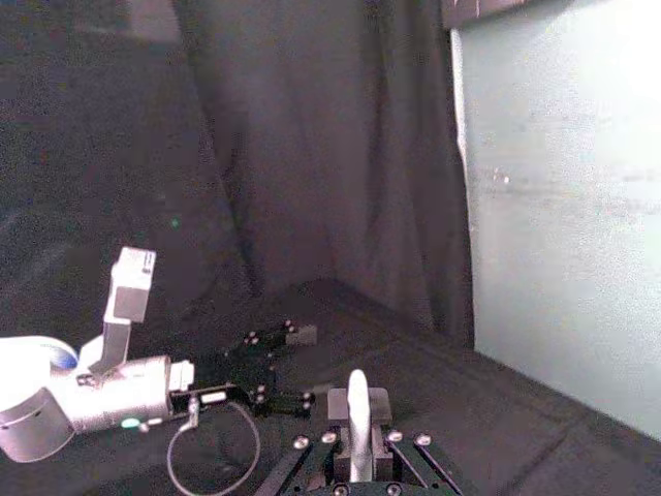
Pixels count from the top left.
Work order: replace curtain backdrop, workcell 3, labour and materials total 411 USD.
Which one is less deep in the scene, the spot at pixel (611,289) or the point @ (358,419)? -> That's the point @ (358,419).
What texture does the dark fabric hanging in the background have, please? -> Soft vertical folds
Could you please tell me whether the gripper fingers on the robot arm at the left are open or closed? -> The gripper fingers on that arm are open, with a gap between them.
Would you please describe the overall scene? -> A white and silver robot arm with a black gripper reaches in from the left over a dark, cloth-like surface. Dark curtains hang behind it, and a pale panel stands on the right. At the bottom, the camera's own gripper is seen with a slim, pale object at its centre.
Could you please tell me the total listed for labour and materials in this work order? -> 411 USD
